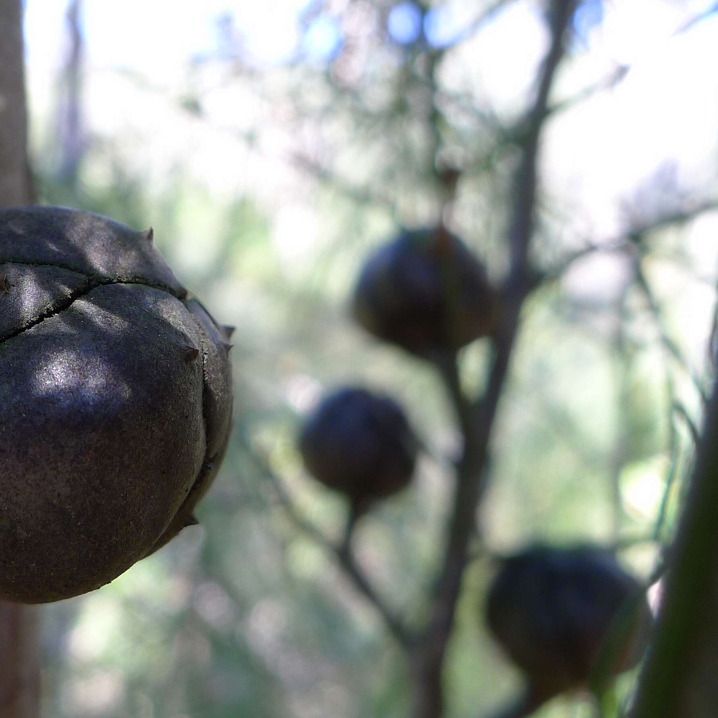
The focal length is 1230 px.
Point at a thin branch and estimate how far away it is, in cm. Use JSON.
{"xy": [336, 551], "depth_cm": 17.6}
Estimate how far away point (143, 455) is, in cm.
7.8
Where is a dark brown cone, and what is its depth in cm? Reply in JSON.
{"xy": [38, 400], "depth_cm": 7.7}
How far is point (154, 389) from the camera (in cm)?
7.9
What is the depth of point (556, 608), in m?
0.153
